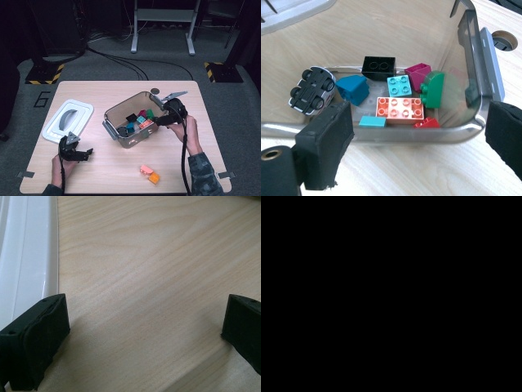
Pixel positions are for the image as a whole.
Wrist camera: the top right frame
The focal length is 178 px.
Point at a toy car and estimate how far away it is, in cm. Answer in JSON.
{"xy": [311, 88], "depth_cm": 23.5}
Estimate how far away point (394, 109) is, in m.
0.24
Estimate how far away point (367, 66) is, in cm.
27.1
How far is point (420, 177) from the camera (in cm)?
22.8
